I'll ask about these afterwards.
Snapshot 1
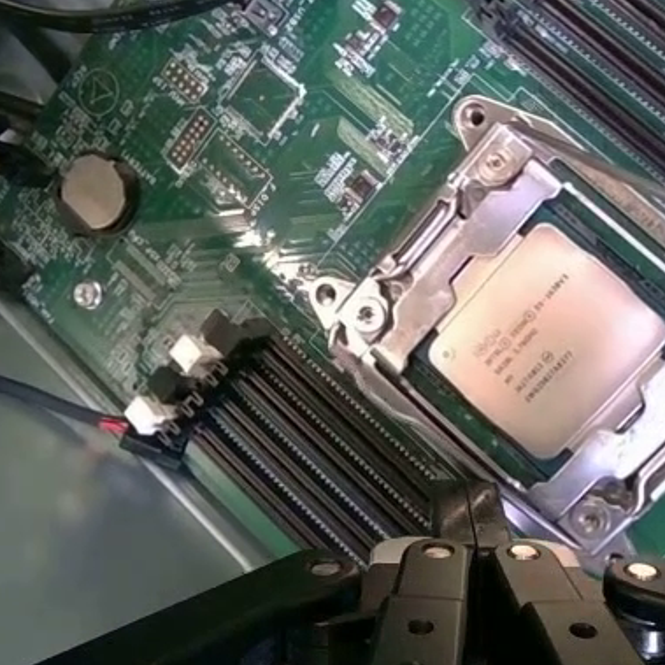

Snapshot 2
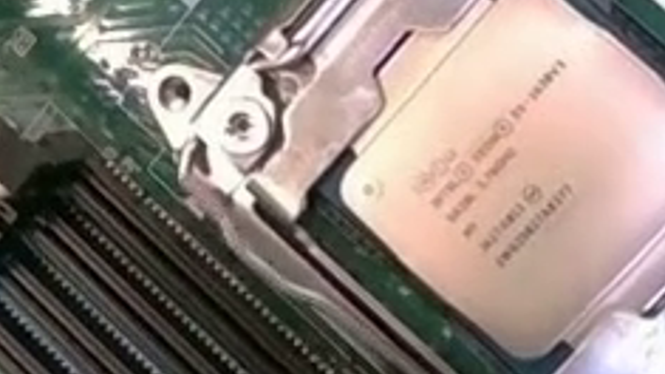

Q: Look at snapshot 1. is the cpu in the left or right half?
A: right
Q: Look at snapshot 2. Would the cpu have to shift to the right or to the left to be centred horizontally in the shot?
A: left
